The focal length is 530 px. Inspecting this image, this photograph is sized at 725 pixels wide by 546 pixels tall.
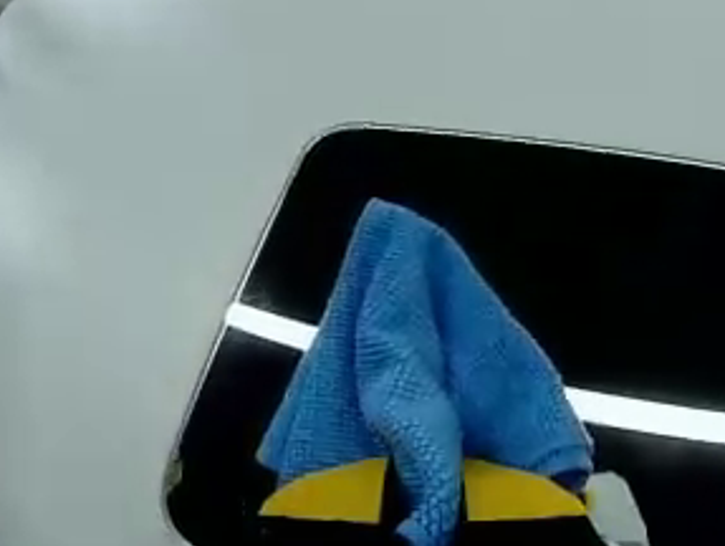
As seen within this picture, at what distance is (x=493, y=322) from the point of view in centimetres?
11.5

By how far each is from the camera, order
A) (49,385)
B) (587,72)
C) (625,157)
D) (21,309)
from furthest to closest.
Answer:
(21,309)
(49,385)
(587,72)
(625,157)

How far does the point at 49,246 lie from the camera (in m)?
0.244

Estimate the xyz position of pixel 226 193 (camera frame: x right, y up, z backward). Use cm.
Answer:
(-5.6, 3.2, -21.0)

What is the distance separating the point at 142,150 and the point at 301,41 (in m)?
0.096

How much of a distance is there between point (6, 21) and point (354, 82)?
1.988 feet

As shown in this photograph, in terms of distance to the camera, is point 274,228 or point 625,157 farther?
point 274,228

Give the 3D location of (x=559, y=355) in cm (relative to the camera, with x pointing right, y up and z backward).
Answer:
(5.2, -2.3, -13.4)

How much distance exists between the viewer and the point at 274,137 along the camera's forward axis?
21.4 centimetres

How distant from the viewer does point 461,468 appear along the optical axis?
9.4 centimetres

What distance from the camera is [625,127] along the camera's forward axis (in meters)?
0.159

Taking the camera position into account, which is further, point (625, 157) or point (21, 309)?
point (21, 309)

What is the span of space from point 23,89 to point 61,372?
293 millimetres

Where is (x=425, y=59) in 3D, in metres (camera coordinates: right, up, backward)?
(0.025, 0.087, -0.205)

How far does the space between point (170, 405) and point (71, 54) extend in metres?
0.321

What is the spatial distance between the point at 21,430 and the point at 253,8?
0.827ft

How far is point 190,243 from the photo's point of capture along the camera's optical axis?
0.205m

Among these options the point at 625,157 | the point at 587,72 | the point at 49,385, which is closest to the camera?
the point at 625,157

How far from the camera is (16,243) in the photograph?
259 mm

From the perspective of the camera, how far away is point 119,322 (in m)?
0.201

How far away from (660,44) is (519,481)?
170mm

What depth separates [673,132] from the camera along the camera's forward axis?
15.1 cm

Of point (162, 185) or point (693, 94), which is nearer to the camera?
point (693, 94)
